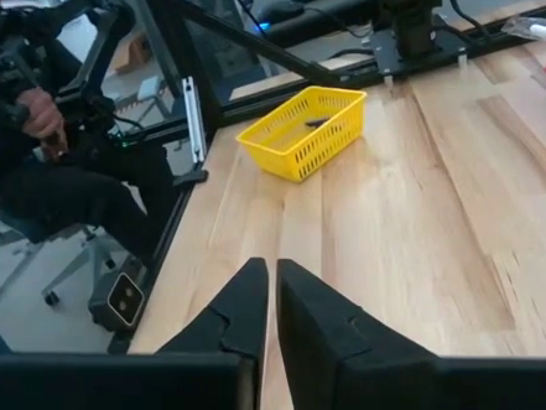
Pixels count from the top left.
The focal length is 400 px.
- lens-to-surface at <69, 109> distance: 28.7 inches
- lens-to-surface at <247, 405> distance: 1.5 inches
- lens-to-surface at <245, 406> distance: 1.5 inches
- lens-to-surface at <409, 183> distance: 17.8 inches
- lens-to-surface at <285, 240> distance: 17.4 inches
